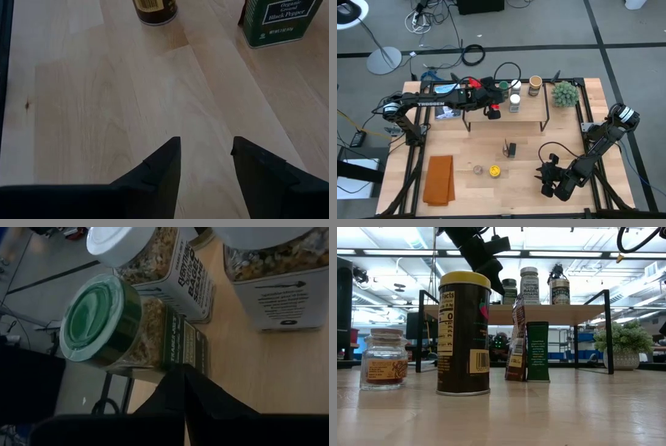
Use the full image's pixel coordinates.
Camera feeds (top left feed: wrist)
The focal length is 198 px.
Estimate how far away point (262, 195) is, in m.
0.07
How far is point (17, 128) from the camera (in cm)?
19.0
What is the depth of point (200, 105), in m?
0.18
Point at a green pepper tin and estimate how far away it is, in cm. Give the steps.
Location: (282, 22)
Edges: (239, 24), (309, 24)
Span in pixels = 309 - 239 = 70 px
Real span ≈ 6.9 cm
Distance from the camera = focal length * real span / span in pixels = 198 * 6.9 / 70 = 19.5 cm
